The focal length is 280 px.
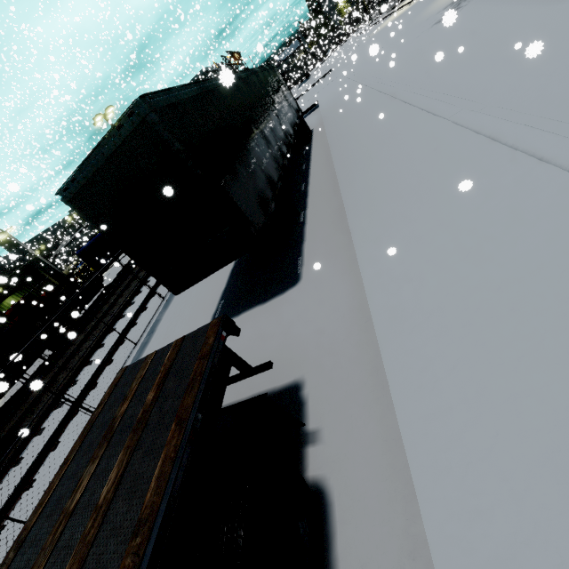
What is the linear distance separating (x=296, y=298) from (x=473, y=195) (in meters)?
3.25

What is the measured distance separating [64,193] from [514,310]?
6824mm

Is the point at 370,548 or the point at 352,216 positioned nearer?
the point at 370,548

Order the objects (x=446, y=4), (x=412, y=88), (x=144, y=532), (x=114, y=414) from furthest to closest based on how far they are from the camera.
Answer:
(x=446, y=4) > (x=412, y=88) > (x=114, y=414) > (x=144, y=532)

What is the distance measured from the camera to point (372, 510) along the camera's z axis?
2.50m

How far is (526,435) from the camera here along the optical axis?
1889 mm

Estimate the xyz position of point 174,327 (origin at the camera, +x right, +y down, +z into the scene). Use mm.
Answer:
(-3308, 1299, 8570)

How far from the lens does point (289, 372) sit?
4293mm

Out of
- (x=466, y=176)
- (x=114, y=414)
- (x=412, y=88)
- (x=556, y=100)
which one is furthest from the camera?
(x=412, y=88)

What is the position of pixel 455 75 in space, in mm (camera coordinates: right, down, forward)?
(4953, -6060, 8234)

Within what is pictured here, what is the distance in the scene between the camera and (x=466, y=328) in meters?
2.62

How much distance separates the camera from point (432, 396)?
240 centimetres

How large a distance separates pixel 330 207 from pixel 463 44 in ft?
27.3

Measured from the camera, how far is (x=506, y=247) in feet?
9.65

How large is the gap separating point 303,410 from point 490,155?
4.50 meters

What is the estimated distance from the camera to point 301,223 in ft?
26.6

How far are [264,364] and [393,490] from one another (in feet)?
6.27

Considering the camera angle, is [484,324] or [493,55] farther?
[493,55]

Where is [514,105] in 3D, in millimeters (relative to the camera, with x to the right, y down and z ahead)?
(4235, -3301, 5242)

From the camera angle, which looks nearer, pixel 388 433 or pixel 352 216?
pixel 388 433

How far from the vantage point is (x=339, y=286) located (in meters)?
5.00

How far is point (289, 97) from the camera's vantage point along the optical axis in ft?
50.3

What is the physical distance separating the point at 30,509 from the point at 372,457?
22.0 feet
